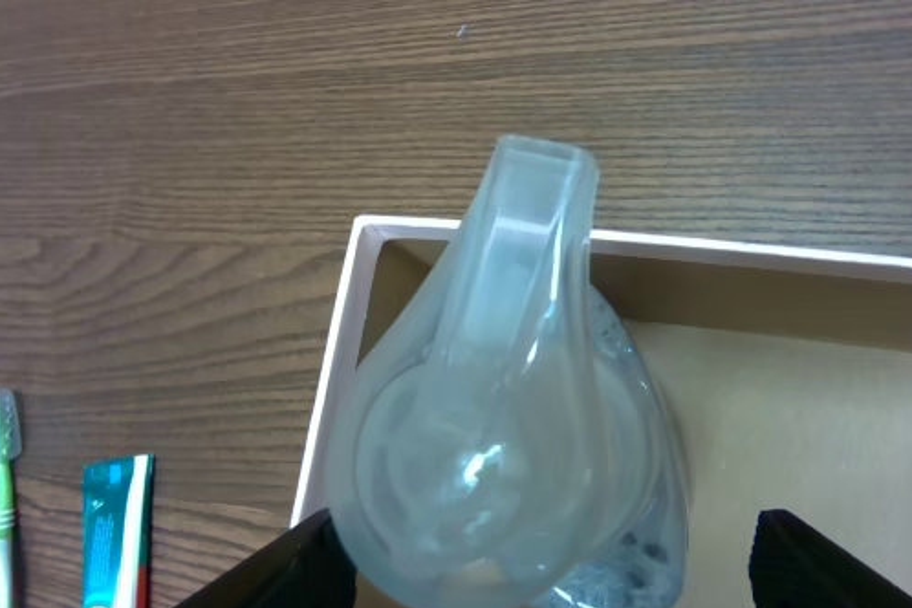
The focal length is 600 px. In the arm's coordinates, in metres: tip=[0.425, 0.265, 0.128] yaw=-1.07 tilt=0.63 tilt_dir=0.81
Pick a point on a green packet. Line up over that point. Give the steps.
Green packet: pixel (116, 486)
Spot straight below the gripper: (621, 478)
Offset right in the picture ~ -0.229 m
Offset up in the picture ~ -0.010 m
Picture right, in the arm's axes = (cos(yaw), sin(yaw)) = (cos(-1.07), sin(-1.07)) = (0.480, -0.877)
Picture up, in the arm's axes = (-sin(yaw), cos(yaw)) = (0.877, 0.480)
Move = offset right * picture right + offset up * picture up = -0.229 * (0.480, -0.877) + (-0.010) * (0.877, 0.480) = (-0.119, 0.196) m
Goal = tip + move = (0.425, 0.265) + (-0.119, 0.196) = (0.306, 0.461) m
Length of the move = sqrt((-0.119)**2 + 0.196**2) = 0.229 m
Lined up to begin with (within 0.02 m)? 0.229 >= 0.02, so no
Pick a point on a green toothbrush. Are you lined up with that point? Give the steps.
Green toothbrush: pixel (2, 447)
Spot straight below the gripper: (621, 478)
Offset right in the picture ~ -0.299 m
Offset up in the picture ~ 0.006 m
Picture right, in the arm's axes = (cos(yaw), sin(yaw)) = (cos(-1.07), sin(-1.07)) = (0.480, -0.877)
Picture up, in the arm's axes = (-sin(yaw), cos(yaw)) = (0.877, 0.480)
Move = offset right * picture right + offset up * picture up = -0.299 * (0.480, -0.877) + 0.006 * (0.877, 0.480) = (-0.138, 0.265) m
Goal = tip + move = (0.425, 0.265) + (-0.138, 0.265) = (0.287, 0.530) m
Length of the move = sqrt((-0.138)**2 + 0.265**2) = 0.299 m
Lined up (within 0.02 m)? 0.299 >= 0.02, so no
